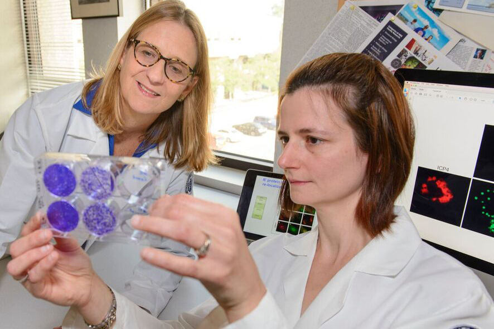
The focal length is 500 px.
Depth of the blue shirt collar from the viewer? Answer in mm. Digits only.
1021
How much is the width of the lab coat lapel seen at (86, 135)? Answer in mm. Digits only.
83
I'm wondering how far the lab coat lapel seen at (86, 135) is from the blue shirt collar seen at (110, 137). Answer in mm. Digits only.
55
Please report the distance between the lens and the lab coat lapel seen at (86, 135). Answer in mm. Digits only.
981
